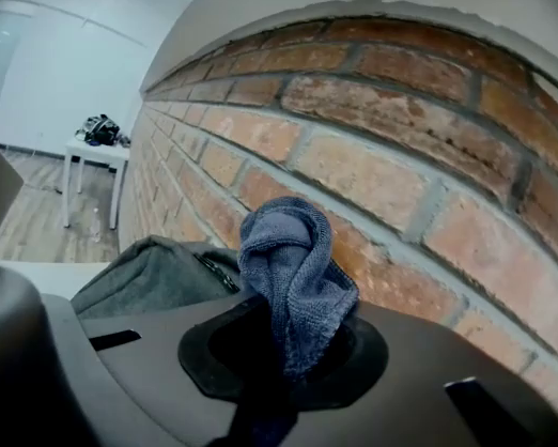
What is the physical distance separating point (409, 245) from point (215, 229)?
21.1cm

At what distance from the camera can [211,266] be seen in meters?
0.138

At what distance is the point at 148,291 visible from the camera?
14.0cm

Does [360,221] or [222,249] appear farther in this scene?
[222,249]

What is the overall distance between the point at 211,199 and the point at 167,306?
145 millimetres

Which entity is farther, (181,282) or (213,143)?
(213,143)

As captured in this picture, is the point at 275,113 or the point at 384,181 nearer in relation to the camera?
the point at 384,181

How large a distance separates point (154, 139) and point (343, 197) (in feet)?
2.417

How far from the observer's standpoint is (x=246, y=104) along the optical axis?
0.625 ft

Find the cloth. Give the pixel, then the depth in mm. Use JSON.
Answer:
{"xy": [289, 265], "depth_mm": 94}

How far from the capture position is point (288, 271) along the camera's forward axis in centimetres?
9.3

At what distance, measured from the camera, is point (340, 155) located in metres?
0.120

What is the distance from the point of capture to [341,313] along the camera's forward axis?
71 millimetres

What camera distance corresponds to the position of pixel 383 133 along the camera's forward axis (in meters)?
0.099

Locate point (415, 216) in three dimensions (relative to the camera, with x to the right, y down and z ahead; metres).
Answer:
(0.092, -0.003, 0.090)

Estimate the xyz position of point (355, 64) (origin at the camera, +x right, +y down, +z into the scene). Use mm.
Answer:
(73, -153, 105)

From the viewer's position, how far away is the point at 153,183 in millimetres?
421

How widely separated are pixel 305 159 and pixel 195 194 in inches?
7.82
